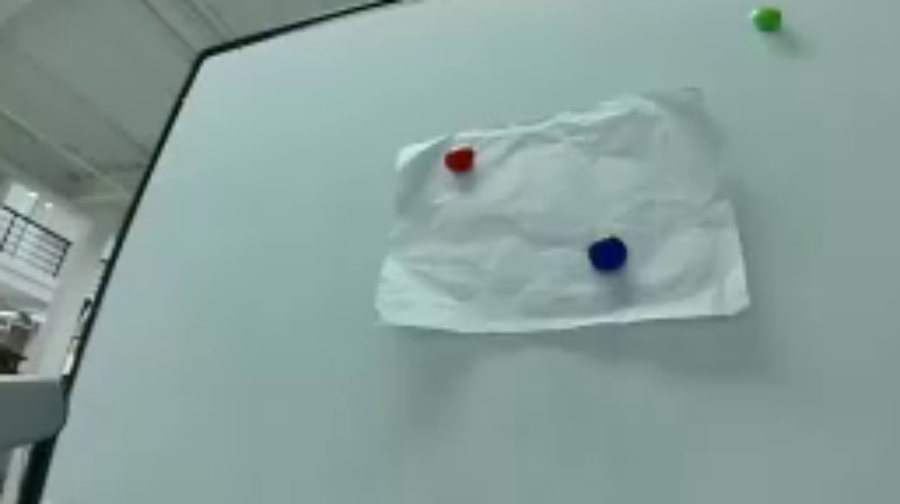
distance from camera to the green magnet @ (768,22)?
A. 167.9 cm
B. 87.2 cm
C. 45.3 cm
C

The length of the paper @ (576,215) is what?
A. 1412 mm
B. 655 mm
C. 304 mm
C

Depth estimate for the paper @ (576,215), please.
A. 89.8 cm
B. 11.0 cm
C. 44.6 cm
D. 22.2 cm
C

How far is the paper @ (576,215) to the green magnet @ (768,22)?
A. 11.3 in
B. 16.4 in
A

